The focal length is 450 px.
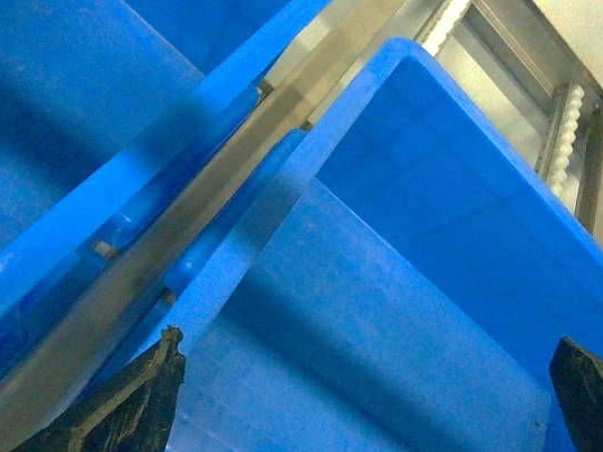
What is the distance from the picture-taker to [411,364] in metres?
0.420

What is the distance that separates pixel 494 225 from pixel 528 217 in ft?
0.092

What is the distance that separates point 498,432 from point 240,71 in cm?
43.7

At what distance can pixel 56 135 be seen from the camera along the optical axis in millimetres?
333

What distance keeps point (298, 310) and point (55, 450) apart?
1.045 ft

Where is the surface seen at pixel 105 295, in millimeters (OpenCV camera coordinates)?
(-126, 45, 293)

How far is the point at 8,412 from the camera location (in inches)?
9.79

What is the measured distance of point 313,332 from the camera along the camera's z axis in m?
0.381

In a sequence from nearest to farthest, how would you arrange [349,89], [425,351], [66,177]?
[349,89]
[66,177]
[425,351]

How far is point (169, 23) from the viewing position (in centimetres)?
38.7

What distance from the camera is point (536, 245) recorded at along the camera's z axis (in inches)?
13.96

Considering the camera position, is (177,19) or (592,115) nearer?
(177,19)

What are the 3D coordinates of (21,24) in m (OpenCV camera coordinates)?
(-0.205, -0.148, 0.349)

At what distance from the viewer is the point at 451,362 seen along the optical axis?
1.457 feet

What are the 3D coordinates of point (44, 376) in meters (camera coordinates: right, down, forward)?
(-0.149, 0.087, 0.262)

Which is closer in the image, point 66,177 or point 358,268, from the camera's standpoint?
point 66,177

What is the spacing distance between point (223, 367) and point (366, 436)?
14.3cm

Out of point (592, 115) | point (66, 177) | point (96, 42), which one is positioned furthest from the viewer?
point (592, 115)

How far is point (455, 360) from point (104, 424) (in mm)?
435

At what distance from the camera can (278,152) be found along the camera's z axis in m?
0.237

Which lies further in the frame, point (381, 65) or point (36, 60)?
point (36, 60)

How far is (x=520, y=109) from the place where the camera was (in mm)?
894

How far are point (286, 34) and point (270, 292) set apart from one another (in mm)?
204
